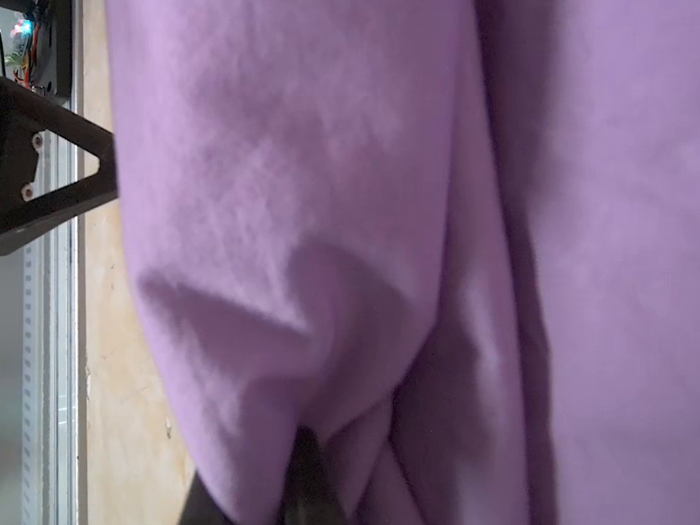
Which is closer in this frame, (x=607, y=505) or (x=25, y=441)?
(x=607, y=505)

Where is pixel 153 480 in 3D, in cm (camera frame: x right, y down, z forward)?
(-9.2, 9.5, 20.6)

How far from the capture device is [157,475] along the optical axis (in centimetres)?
20.3

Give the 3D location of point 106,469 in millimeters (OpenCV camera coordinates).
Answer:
(-138, 109, 242)

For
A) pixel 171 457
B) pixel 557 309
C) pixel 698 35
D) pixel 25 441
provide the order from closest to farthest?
pixel 698 35 → pixel 557 309 → pixel 171 457 → pixel 25 441

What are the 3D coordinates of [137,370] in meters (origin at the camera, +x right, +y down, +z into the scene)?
(-0.107, 0.051, 0.215)

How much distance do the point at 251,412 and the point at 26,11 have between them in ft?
1.203

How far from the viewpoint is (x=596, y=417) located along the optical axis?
0.087m

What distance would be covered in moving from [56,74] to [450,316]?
30.9 cm

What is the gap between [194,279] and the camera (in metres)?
0.075

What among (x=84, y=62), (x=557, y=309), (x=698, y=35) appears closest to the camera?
(x=698, y=35)

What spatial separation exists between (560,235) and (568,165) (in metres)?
0.011

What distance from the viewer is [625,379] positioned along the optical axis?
81mm

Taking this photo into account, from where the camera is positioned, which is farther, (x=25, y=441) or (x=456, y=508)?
(x=25, y=441)

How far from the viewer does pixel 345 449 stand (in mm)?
91

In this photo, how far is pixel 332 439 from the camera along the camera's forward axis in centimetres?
9.1

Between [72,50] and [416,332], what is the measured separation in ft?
1.020

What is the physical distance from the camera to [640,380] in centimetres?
7.9

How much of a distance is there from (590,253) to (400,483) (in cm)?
5.6

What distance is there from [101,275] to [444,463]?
219 millimetres

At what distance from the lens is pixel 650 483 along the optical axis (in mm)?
82

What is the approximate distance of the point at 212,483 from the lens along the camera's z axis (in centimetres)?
7.1
